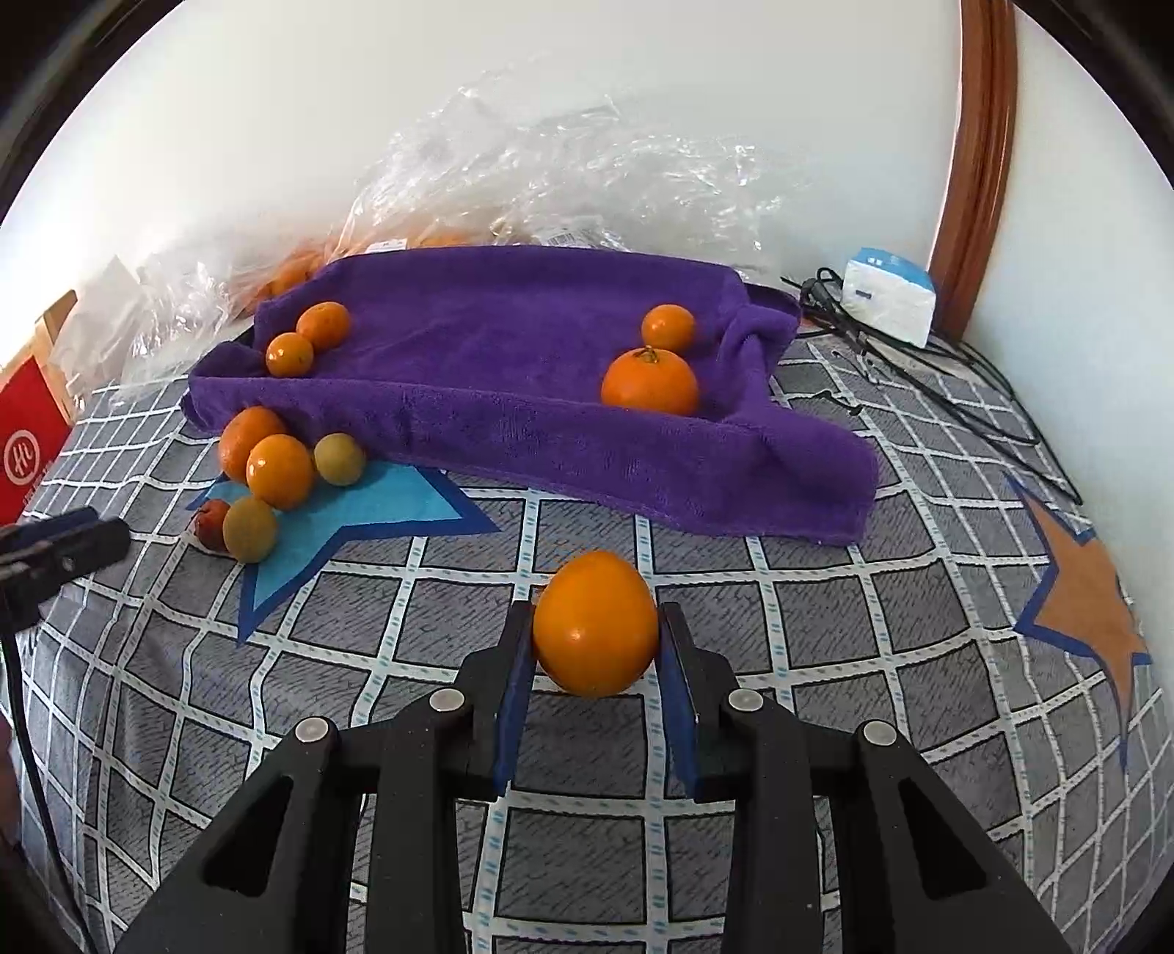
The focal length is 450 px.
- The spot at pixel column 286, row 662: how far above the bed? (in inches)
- About 0.0 inches
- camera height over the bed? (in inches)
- About 5.1 inches
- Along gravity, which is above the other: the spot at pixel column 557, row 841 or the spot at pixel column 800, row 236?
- The spot at pixel column 800, row 236
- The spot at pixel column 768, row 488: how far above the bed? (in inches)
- About 0.7 inches
